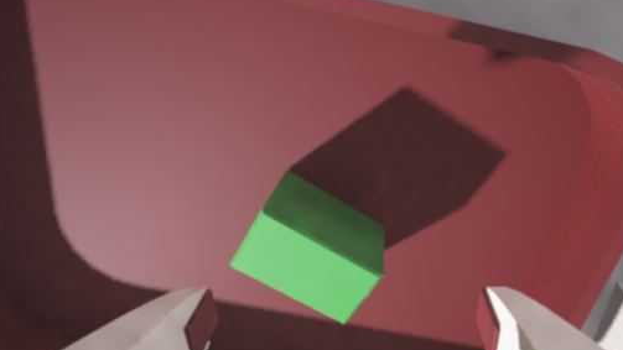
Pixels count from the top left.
Input: What's the hand-relative offset to the tray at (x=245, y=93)?
1: left 5.0 cm / up 5.2 cm / forward 8.4 cm 2: right 5.0 cm / up 5.2 cm / forward 8.4 cm 3: left 5.0 cm / down 5.2 cm / forward 8.4 cm 4: right 5.0 cm / down 5.2 cm / forward 8.4 cm
Output: 1
Input: Give the depth of the block at (x=313, y=249) relative to the camera.
1: 4.6 cm 2: 7.1 cm 3: 16.9 cm 4: 10.9 cm
Output: 3
Input: fingers -> the point at (x=30, y=73): lateral, vertical, depth?
1: right 14.7 cm / up 6.0 cm / forward 8.7 cm 2: left 14.7 cm / up 6.0 cm / forward 8.7 cm 3: left 14.7 cm / down 6.0 cm / forward 8.7 cm 4: right 14.7 cm / down 6.0 cm / forward 8.7 cm
Output: 2
Input: Left or right of the gripper: the block at (x=313, y=249)?
1: left 2: right
Output: 1
